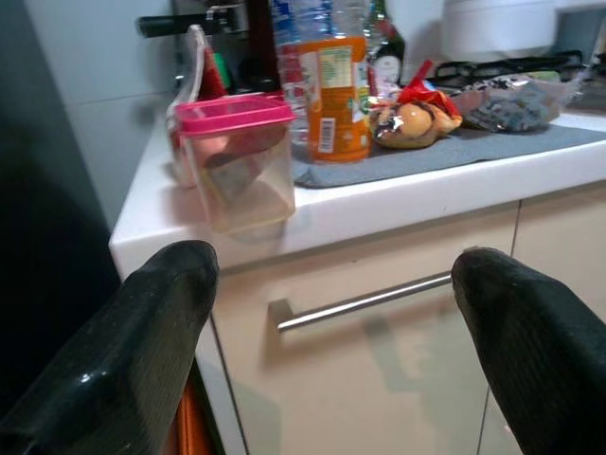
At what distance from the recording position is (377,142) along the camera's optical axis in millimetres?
334

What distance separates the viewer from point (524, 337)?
7.0 centimetres

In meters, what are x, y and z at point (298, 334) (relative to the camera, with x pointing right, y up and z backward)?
(-0.004, -0.091, -0.330)

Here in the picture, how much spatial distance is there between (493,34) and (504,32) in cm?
1.5

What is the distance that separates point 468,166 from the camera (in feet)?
1.004

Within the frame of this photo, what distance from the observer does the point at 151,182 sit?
34.1 centimetres

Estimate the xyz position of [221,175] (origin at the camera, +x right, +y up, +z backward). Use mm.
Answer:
(-47, 29, -221)

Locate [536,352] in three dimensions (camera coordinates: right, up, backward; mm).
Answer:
(40, -22, -66)

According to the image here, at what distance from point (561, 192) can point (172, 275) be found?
1.297 feet

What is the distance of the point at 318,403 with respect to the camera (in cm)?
38.0

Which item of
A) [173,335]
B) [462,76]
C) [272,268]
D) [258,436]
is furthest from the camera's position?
[462,76]

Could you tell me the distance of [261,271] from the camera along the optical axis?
0.289m

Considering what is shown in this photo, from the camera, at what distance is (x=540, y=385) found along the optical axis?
6.5 cm

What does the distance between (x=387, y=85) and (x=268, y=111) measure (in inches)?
8.80

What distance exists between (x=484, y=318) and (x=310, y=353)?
0.278 metres

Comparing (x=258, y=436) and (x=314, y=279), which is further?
(x=258, y=436)

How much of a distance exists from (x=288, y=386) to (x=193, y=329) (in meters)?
0.295

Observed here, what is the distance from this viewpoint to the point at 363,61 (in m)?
0.297

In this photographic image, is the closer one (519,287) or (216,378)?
(519,287)

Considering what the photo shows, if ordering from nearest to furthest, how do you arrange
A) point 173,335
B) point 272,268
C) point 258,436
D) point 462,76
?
point 173,335 → point 272,268 → point 258,436 → point 462,76

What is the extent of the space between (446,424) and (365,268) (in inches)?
11.33

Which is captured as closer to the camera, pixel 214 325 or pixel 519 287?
pixel 519 287

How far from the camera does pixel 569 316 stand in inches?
2.52
